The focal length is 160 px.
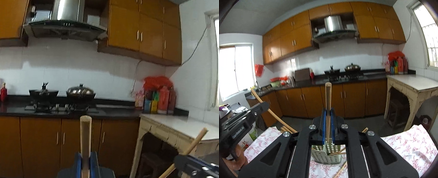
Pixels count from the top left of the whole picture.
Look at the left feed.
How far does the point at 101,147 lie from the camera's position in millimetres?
1440

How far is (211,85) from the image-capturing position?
1559 mm

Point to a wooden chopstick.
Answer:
(85, 146)

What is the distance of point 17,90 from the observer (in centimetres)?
162.4

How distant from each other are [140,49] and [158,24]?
51.0 centimetres

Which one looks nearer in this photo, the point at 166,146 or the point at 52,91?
the point at 52,91

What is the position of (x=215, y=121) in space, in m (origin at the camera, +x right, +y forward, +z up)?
(1.212, 1.415, -0.282)

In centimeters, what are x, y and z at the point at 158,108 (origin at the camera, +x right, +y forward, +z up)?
(65.1, 197.2, -22.9)

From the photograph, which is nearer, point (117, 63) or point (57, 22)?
point (57, 22)

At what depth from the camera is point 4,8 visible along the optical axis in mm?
1213

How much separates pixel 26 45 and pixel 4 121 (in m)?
0.969

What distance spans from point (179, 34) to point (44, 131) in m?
2.139

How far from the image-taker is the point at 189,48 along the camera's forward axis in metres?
1.881

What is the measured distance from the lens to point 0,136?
108.4 cm

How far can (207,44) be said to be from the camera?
1.592m

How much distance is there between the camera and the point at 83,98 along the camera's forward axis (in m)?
1.562

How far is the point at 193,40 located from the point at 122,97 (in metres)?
1.296

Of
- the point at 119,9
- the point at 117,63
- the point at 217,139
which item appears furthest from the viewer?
the point at 117,63
